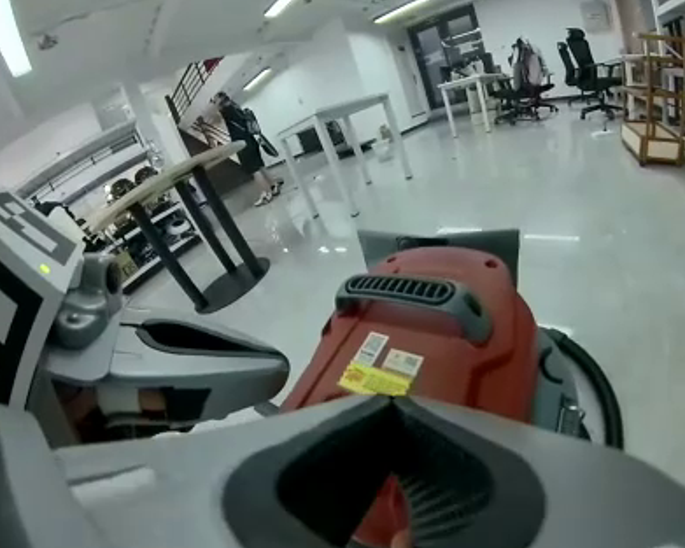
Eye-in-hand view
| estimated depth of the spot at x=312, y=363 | 23.4 centimeters |
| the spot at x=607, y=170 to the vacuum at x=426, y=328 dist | 179.8 centimeters |
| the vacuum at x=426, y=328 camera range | 19.9 centimeters |
